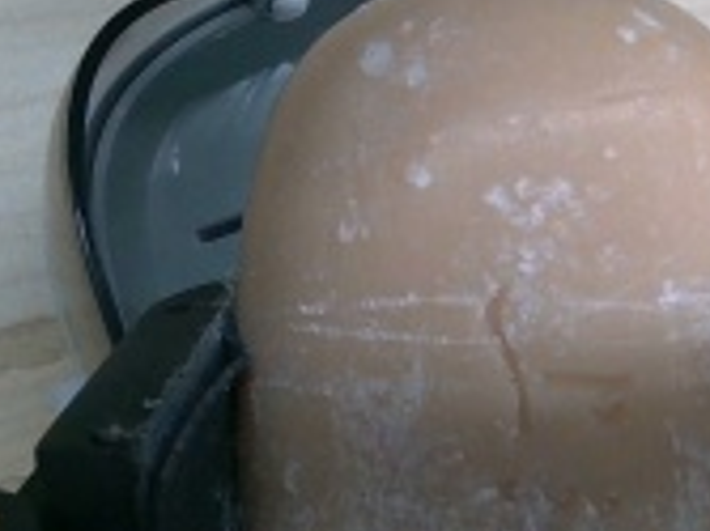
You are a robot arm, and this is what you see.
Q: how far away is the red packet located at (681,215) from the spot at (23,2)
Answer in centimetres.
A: I'd need a view that shows the red packet, and this one doesn't.
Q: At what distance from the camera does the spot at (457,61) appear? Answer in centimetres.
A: 8.5 centimetres
